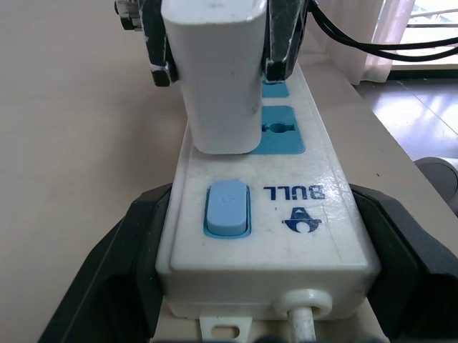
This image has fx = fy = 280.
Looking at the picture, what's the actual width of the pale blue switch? about 1.1 cm
